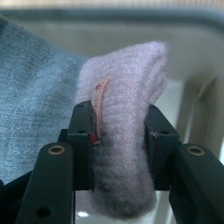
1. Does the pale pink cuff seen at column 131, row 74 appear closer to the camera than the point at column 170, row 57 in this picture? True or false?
true
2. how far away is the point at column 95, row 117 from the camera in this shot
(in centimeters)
about 9.0 cm
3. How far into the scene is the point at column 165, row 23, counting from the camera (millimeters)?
about 126 mm
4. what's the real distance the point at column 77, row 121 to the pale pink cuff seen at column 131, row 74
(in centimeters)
about 3.2 cm
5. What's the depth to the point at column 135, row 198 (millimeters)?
about 80 mm
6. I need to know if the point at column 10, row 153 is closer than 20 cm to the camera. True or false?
true
